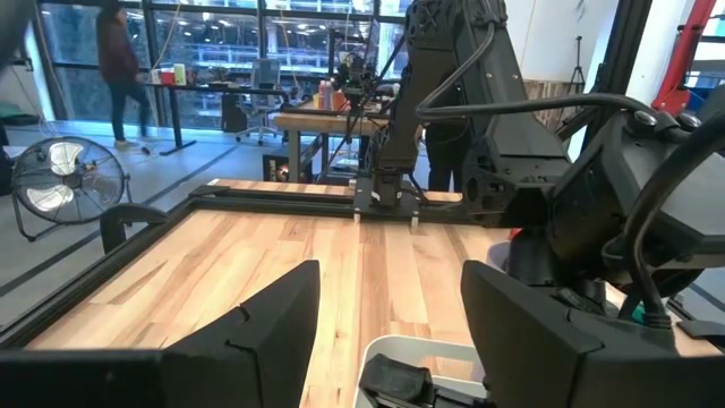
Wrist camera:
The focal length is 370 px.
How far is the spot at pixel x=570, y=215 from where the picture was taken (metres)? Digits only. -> 0.19
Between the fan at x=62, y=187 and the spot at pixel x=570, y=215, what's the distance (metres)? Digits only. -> 2.93
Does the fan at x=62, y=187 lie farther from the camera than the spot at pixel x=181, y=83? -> No.
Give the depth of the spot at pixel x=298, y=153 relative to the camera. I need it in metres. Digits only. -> 2.11
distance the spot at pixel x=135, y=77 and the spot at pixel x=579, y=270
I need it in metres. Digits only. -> 5.00
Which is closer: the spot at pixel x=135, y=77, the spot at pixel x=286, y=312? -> spot at pixel x=286, y=312
